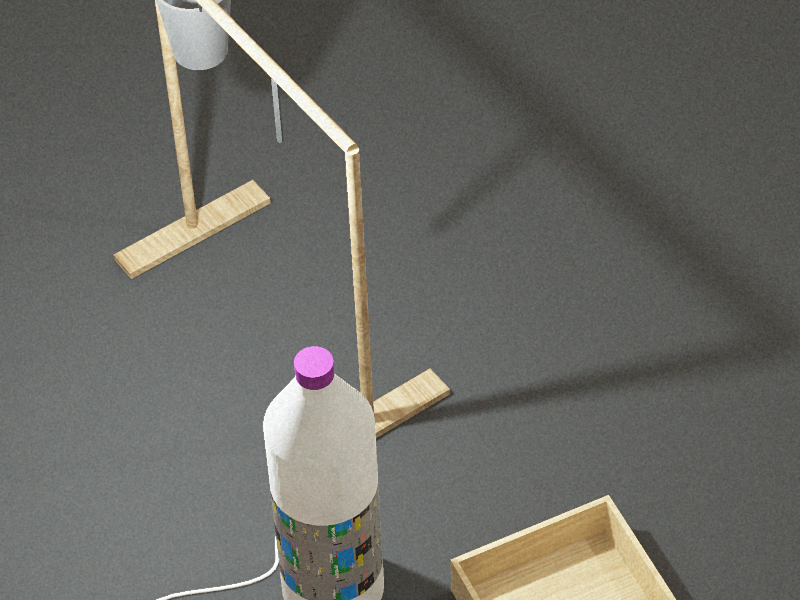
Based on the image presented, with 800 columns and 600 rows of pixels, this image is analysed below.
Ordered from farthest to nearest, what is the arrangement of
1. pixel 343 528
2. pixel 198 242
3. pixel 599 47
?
pixel 599 47 → pixel 198 242 → pixel 343 528

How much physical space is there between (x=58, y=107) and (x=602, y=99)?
21.62 inches

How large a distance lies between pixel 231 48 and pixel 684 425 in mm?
654

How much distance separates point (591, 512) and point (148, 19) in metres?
0.79

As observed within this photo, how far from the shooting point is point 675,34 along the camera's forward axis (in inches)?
100.23

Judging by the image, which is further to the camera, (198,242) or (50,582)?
(198,242)

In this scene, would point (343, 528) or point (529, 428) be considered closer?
point (343, 528)

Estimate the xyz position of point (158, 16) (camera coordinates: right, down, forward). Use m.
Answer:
(-0.211, -0.248, 2.163)

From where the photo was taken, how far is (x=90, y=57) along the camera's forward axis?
2547mm

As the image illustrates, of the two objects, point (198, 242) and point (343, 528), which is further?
point (198, 242)

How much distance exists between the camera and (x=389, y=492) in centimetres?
218.9

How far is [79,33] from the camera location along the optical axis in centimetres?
257.0

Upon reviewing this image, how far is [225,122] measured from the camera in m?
2.48

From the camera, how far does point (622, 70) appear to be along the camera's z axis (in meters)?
2.52

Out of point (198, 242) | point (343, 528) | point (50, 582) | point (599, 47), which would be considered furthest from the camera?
point (599, 47)

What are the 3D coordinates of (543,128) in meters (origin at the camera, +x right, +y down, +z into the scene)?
(0.143, -0.171, 2.466)

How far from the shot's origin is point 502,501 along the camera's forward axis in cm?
218.0

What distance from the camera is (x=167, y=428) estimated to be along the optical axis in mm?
2241

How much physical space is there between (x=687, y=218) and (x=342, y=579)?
0.56 m

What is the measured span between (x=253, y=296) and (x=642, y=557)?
1.575 ft

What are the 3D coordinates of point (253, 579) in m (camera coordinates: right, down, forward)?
(-0.126, 0.241, 2.131)

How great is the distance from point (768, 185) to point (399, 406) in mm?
450

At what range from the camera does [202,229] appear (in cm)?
237.7
